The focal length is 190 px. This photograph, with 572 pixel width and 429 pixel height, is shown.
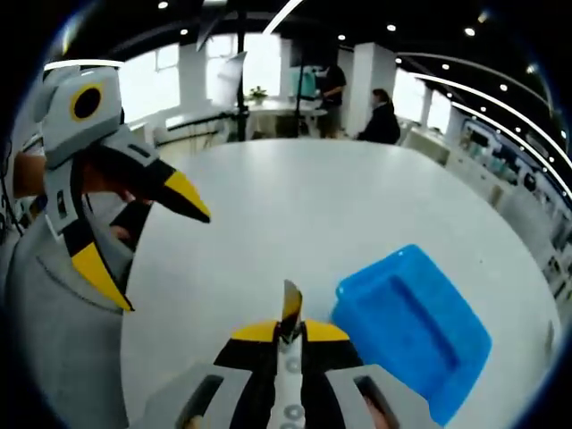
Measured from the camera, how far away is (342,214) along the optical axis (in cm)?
31.2

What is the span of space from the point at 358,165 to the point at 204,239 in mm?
446

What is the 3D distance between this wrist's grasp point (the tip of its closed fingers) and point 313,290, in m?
0.079

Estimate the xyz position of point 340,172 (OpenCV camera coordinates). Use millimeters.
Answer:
(126, -136, 440)

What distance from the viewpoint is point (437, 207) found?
36.6 centimetres

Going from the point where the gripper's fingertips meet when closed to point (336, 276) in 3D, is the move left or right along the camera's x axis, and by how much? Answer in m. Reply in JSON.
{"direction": "right", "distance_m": 0.053}

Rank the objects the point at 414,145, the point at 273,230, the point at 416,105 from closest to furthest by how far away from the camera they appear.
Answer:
the point at 273,230, the point at 414,145, the point at 416,105

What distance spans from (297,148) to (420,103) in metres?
5.626

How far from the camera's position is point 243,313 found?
6.89 inches

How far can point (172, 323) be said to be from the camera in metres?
0.153

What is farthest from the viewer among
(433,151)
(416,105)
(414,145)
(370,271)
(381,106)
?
(416,105)

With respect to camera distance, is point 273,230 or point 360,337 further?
point 273,230

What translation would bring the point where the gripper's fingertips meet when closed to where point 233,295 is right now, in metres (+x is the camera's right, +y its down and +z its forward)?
(-0.063, 0.010, 0.064)

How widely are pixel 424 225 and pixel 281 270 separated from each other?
0.293 meters

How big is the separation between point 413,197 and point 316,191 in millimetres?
252

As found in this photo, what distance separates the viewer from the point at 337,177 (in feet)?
1.378

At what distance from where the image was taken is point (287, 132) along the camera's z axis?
223.9cm

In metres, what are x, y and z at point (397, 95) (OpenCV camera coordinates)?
(2.678, -3.290, 3.236)

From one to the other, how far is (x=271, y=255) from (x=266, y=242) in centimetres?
2.3

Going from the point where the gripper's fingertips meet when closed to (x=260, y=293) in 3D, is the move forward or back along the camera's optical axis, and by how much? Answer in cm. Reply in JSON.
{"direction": "forward", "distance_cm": 6.9}

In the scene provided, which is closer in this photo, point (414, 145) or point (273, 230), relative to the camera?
point (273, 230)

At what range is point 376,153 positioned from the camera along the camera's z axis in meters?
0.625

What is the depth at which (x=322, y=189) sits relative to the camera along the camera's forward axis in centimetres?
36.8

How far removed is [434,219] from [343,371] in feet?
1.362

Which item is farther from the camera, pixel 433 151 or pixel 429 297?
pixel 433 151

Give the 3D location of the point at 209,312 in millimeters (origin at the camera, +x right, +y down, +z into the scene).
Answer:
(-82, 87, 171)

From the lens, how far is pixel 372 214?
31.9 centimetres
